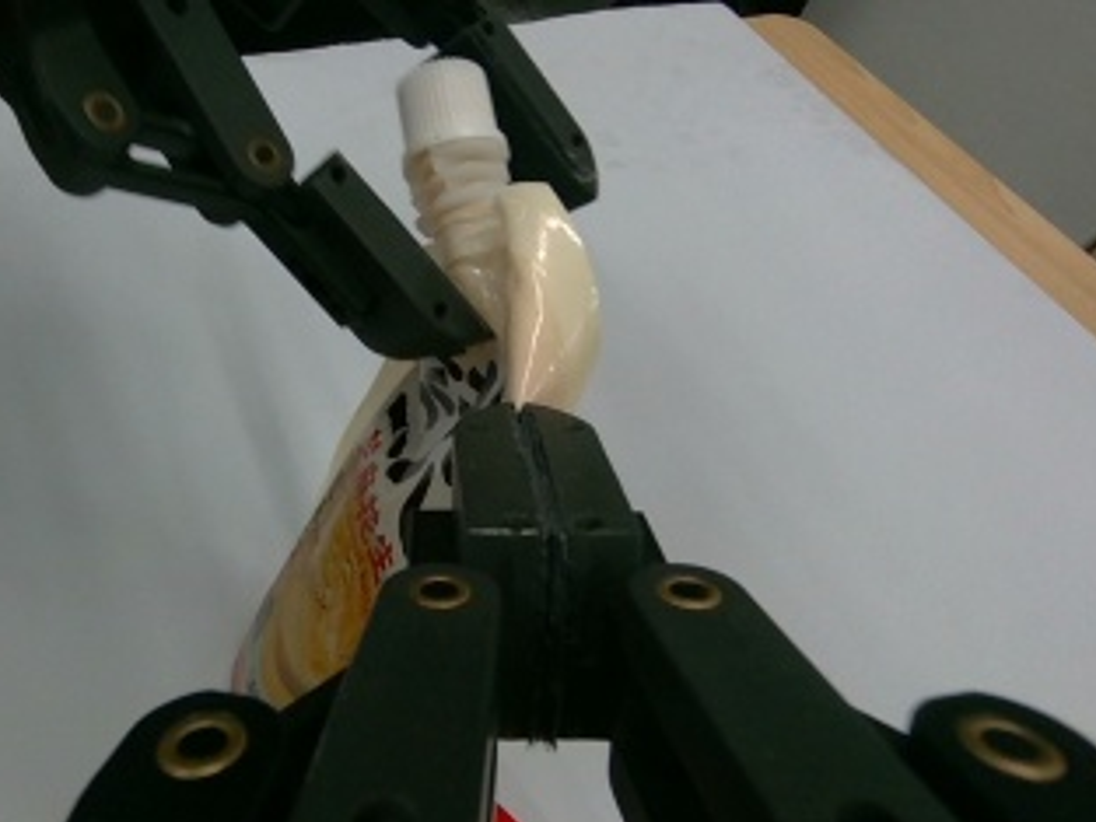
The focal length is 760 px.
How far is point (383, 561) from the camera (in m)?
0.121
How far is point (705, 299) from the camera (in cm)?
33.1
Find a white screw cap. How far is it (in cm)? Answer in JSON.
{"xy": [442, 89], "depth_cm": 11.7}
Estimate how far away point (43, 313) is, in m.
0.282
